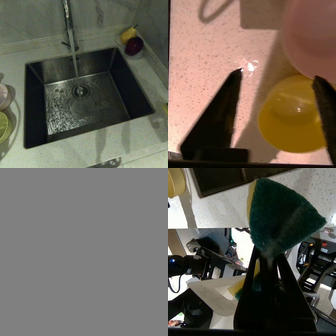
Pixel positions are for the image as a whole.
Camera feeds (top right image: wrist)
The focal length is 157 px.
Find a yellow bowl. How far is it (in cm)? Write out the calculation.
Location: (291, 120)
Edge pixels: (280, 80), (295, 152)
Size in pixels = √((295 − 280)² + (152 − 80)²) = 74 px
Real size ≈ 12.3 cm
Depth = focal length × real size / size in pixels = 157 × 12.3 / 74 = 26.1 cm
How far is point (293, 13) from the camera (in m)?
0.20
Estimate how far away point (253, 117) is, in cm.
29.0
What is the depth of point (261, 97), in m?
0.27
